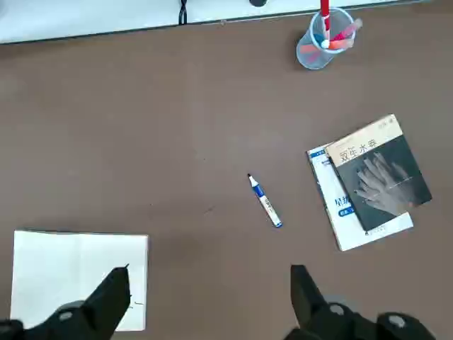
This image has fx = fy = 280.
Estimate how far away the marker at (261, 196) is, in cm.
62.9
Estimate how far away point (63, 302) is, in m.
0.596
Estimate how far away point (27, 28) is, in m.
0.608
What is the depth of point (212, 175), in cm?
61.6
